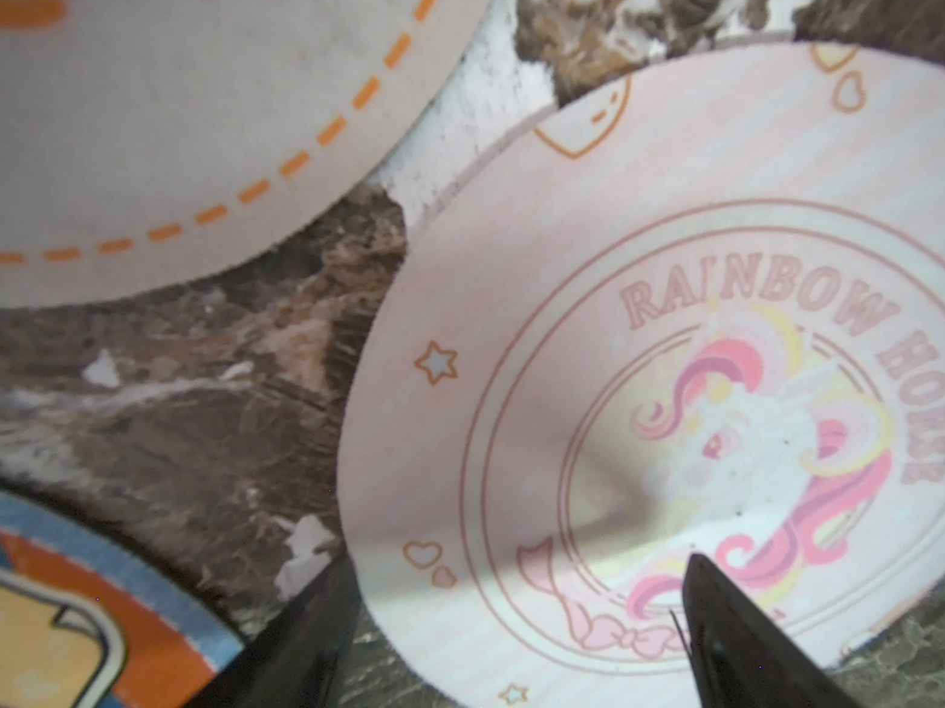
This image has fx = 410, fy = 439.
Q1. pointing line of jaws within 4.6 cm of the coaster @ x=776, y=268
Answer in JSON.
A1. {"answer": false}

